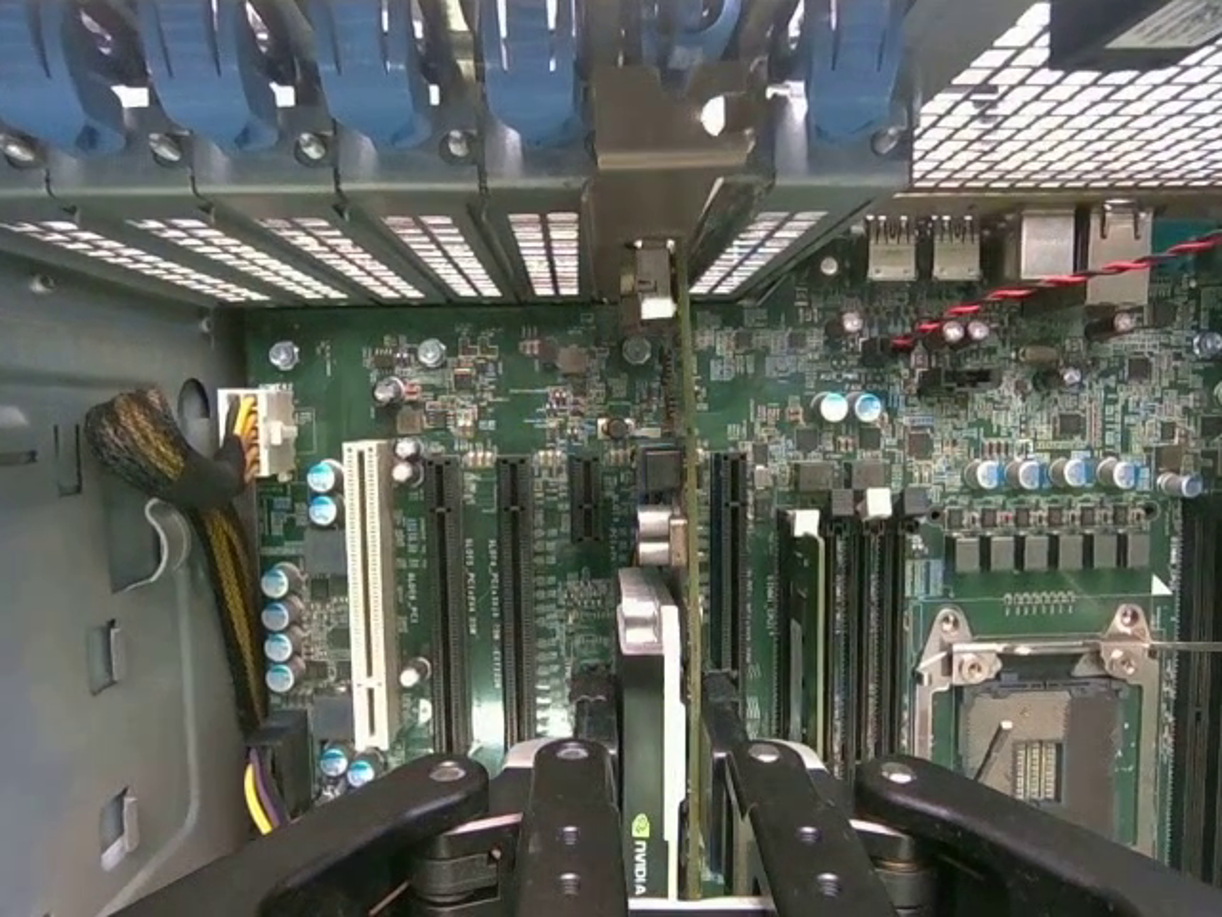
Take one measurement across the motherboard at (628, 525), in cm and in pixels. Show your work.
Physical span: about 27.5 cm
Edge pixels: (257, 504), (1178, 557)
Apparent span = sqrt((1178 - 257)^2 + (557 - 504)^2) = 923 px
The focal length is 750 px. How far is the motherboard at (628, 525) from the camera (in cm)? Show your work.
Depth = focal length * physical span / apparent span = 750 * 27.5 / 923 = 22.3 cm
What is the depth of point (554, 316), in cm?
21.5
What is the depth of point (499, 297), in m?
0.201
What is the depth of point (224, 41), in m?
0.090
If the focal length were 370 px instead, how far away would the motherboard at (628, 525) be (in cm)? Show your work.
Depth = focal length * physical span / apparent span = 370 * 27.5 / 923 = 11.0 cm
